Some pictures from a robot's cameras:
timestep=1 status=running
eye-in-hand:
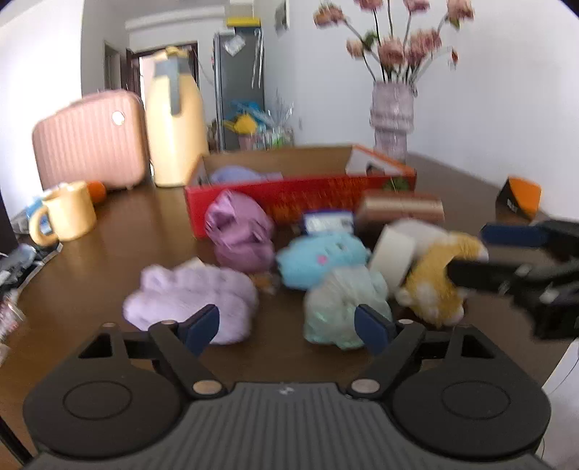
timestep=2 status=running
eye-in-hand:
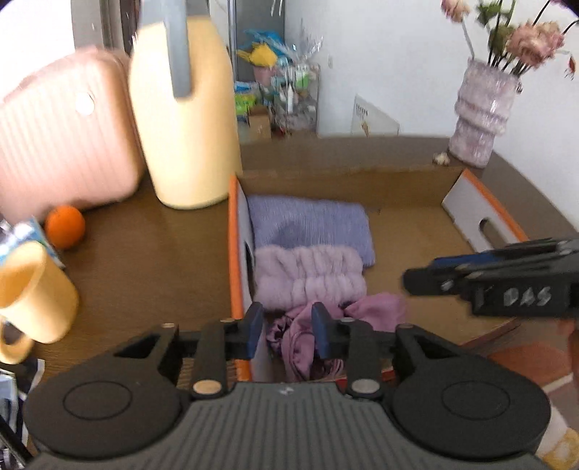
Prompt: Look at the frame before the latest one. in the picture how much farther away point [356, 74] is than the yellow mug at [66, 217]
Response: 82.5 cm

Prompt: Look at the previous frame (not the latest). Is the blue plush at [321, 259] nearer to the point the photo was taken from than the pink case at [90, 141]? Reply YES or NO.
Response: YES

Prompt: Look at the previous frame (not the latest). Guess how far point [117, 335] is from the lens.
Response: 7.6 cm

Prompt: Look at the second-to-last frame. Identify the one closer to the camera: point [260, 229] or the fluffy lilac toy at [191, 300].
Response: the fluffy lilac toy at [191, 300]

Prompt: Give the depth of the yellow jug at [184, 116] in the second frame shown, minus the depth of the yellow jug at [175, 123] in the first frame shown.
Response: -22.3 cm

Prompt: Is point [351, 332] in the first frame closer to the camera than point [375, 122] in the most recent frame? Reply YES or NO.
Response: YES

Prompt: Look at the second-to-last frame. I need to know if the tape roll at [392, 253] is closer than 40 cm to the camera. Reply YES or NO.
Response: YES

